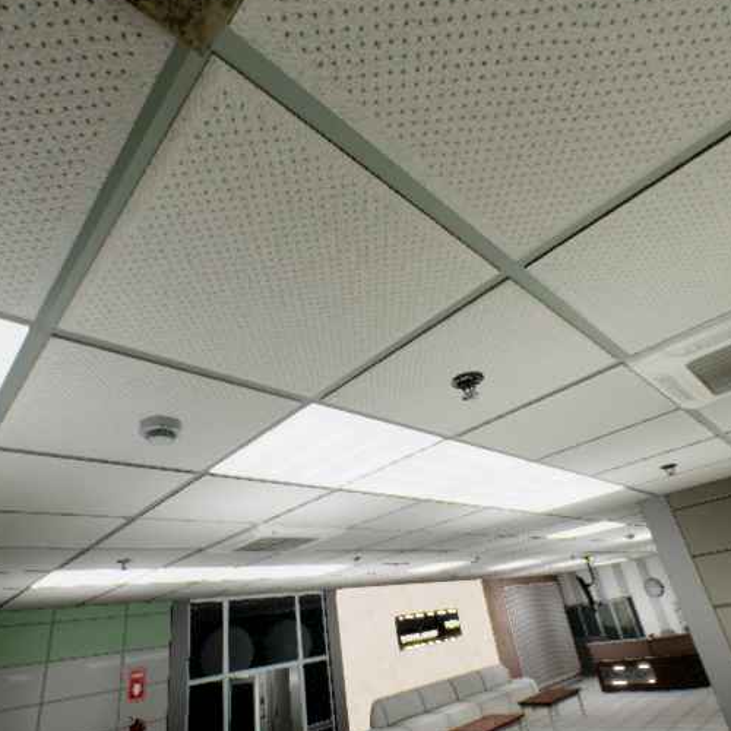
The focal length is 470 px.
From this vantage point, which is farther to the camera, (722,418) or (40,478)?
(722,418)

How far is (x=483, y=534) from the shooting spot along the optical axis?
19.9ft

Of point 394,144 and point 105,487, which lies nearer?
point 394,144

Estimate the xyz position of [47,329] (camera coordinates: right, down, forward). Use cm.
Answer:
(-95, -10, 142)

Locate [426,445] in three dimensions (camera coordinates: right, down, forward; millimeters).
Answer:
(357, 476, 2718)

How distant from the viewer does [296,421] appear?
86.3 inches

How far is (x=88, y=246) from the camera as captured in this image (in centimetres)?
118

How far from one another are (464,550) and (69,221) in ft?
23.8

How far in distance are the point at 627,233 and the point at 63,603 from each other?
308 inches

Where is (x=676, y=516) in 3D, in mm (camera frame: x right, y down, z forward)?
(3446, 1692, 5074)

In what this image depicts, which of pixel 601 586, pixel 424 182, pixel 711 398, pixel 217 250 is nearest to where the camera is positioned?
pixel 424 182

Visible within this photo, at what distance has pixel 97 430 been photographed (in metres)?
1.99

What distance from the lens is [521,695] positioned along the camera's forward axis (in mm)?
11186

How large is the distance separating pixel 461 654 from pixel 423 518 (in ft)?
31.3

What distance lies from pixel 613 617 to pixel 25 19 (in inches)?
739

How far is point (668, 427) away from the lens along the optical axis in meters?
3.07

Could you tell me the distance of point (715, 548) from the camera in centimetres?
475

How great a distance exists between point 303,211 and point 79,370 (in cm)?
101

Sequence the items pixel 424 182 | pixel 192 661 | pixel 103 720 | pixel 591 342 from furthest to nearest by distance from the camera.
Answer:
1. pixel 192 661
2. pixel 103 720
3. pixel 591 342
4. pixel 424 182

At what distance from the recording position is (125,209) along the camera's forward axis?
3.57 feet

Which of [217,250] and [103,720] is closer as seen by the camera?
[217,250]

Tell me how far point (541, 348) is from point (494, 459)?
1450 mm

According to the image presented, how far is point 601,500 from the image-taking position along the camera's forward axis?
5.05 meters
